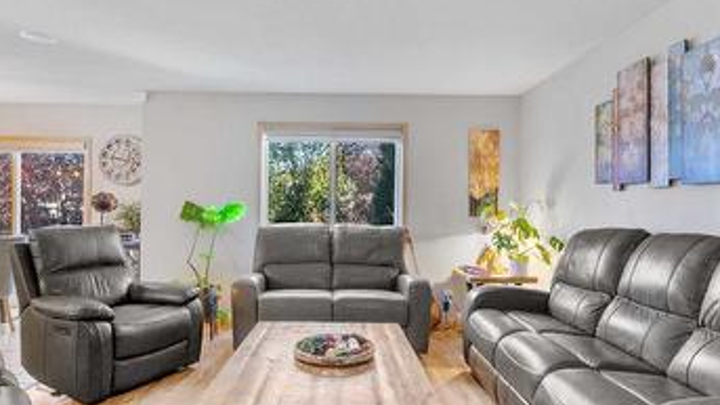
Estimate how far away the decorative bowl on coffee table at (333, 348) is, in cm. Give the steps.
Endpoints: (294, 350), (373, 350)
Real span: about 37.0 cm
Apparent span = 373 - 294 = 79 px
Focal length: about 540 px
Distance = focal length * real span / apparent span = 540 * 37.0 / 79 = 252.9 cm
